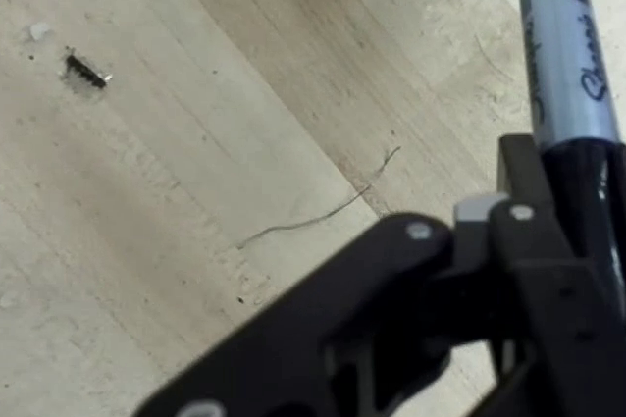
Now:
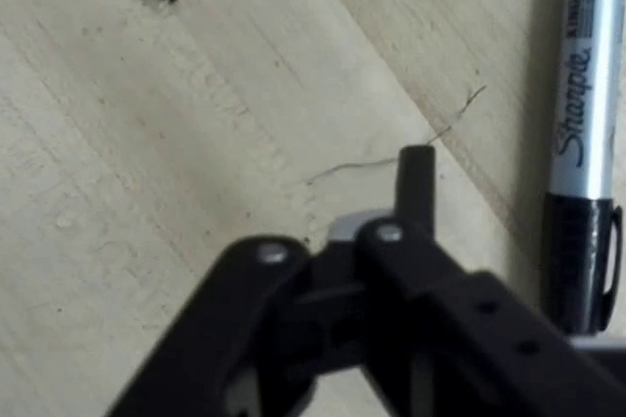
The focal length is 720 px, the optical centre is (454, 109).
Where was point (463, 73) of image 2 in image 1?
[380, 134]
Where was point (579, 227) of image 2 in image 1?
hidden
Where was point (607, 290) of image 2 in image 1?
hidden
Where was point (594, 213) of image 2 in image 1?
hidden
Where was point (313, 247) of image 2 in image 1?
[248, 306]
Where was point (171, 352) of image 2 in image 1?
on the gripper
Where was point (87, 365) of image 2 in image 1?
out of view
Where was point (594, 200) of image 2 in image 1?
hidden
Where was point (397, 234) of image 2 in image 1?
on the gripper
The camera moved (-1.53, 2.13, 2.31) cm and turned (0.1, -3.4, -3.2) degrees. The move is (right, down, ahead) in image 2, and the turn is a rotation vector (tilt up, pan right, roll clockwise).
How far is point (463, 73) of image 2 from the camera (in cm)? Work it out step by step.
Match in image 1: (380, 134)
Lens distortion: small
With the camera's turn undone = (380, 134) rotated by (-0.1, 3.4, 3.2) degrees = (422, 132)
Parallax in y = 132 − 73 = 59 px
Pixels from centre = 132 − 109 = 23 px
Depth = (focal length × move down − pixels from centre × move ahead) ÷ parallax = (720 × 2.13 − 23 × 2.31) ÷ 59 = (1533.6 − 53.13) ÷ 59 = 1480.47 ÷ 59 = 25.1 cm
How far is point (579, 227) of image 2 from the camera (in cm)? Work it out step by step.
Match in image 1: hidden, so can't triangulate
Depth by eye ≈ 24.2 cm
